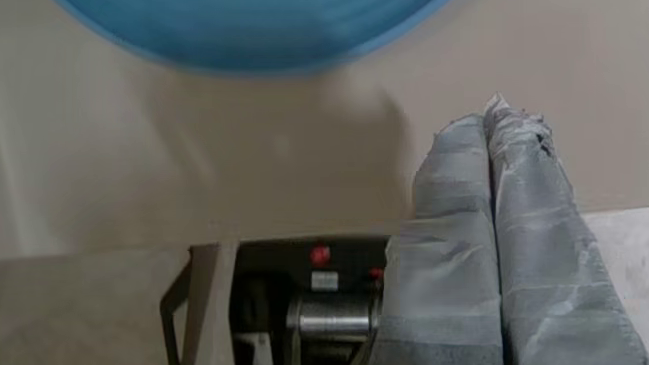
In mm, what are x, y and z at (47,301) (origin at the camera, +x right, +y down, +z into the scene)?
(-497, 218, 1287)

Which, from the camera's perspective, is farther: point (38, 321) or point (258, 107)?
point (38, 321)

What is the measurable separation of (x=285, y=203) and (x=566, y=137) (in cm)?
10.3

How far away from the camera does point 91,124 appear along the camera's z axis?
259 mm

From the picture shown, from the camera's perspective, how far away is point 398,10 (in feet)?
0.672

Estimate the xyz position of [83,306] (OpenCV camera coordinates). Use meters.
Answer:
(-0.426, 0.224, 1.259)

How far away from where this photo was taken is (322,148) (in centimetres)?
23.3

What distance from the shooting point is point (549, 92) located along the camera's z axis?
204 mm

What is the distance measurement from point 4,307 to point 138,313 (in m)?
0.290

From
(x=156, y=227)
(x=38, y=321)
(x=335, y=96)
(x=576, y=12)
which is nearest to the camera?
(x=576, y=12)

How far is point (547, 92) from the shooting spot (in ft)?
0.670

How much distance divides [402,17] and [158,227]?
0.125m

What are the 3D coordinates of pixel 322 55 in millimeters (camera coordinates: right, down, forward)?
(0, -42, 215)

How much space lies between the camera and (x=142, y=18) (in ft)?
0.767

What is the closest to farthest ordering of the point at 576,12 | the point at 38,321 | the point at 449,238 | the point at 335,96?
the point at 449,238
the point at 576,12
the point at 335,96
the point at 38,321

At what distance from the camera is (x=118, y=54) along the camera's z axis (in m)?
0.250

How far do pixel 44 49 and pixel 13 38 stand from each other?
0.043ft

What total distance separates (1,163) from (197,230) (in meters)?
0.084

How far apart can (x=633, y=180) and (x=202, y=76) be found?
15.6 cm

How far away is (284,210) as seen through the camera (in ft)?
0.794

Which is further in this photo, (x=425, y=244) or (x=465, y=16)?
(x=465, y=16)

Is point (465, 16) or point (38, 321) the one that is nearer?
point (465, 16)

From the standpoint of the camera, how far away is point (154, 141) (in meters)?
0.252
